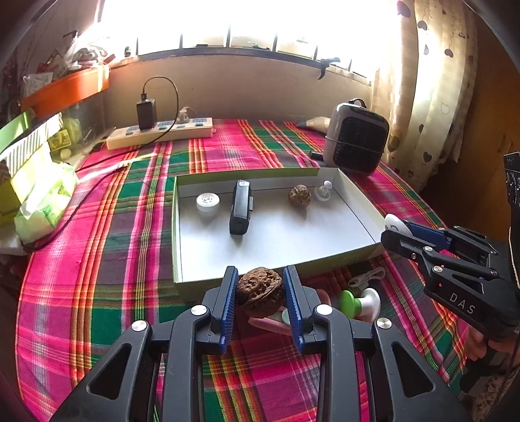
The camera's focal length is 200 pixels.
<question>Verify: width of the white bottle cap at column 208, row 201 > 1 centimeter? Yes or no?</question>
<answer>yes</answer>
<question>From the camera's point of view, is the white bottle cap at column 208, row 201 or the walnut at column 259, row 289 farther away? Answer in a sentence.</question>
<answer>The white bottle cap sits farther back.</answer>
<question>What is the direct line distance between the white bottle cap at column 208, row 201 and the walnut at column 259, row 289? Answer in a sentence.</question>
<answer>It's about 14.4 centimeters.</answer>
